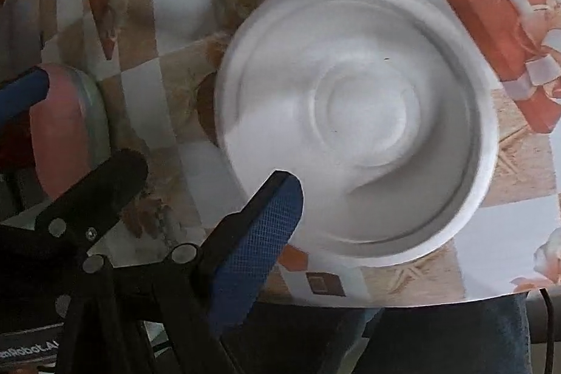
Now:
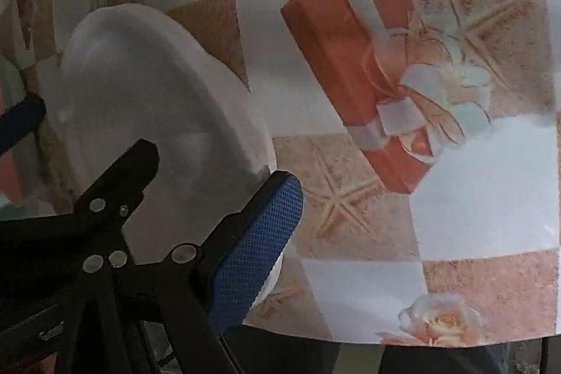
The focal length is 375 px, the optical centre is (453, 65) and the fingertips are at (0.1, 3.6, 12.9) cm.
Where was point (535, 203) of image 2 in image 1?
out of view
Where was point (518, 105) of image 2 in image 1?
out of view
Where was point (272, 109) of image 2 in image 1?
[438, 75]
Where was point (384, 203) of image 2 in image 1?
[529, 144]
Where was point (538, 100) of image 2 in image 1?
out of view
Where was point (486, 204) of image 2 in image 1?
out of view
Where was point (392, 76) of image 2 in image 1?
[536, 39]
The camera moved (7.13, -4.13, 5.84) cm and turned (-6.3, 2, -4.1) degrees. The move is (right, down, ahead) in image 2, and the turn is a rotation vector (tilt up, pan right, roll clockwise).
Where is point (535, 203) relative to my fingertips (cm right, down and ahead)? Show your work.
Same point in image 1: out of view, so can't triangulate
Estimated depth ≈ 16.9 cm
Right of the camera ≈ 4.0 cm
Down from the camera ≈ 6.7 cm
From the fingertips = (right, down, depth) - fingertips = (4.0, 6.7, 16.9) - (0.1, 3.6, 12.9) = (3.9, 3.1, 4.0) cm
If I closed now, would that point be between the fingertips? no
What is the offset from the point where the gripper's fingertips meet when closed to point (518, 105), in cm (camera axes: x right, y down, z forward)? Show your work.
Same point in image 1: out of view, so can't triangulate
Estimated depth ≈ 16.2 cm
Right of the camera = (x - centre x) × depth / focal length = (518 - 453) × 16.2 / 375 = 2.8 cm
Down from the camera = (y - centre y) × depth / focal length = (105 - 65) × 16.2 / 375 = 1.7 cm
From the fingertips = (right, down, depth) - fingertips = (2.8, 1.7, 16.2) - (0.1, 3.6, 12.9) = (2.7, -1.9, 3.3) cm
If I closed now, would that point be between the fingertips? no
